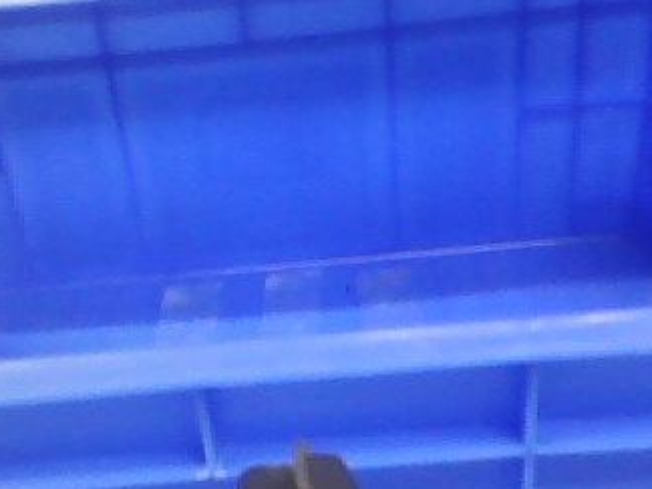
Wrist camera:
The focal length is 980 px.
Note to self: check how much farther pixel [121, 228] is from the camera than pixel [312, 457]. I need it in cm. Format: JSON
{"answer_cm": 40.3}
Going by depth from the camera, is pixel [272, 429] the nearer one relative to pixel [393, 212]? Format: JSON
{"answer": true}
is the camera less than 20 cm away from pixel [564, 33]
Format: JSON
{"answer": false}
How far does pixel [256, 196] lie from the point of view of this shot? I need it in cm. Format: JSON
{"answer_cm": 51.0}
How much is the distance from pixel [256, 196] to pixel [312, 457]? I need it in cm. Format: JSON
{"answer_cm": 40.2}
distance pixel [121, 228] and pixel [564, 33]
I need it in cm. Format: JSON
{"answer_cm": 24.2}
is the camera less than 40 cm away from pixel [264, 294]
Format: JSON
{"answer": false}
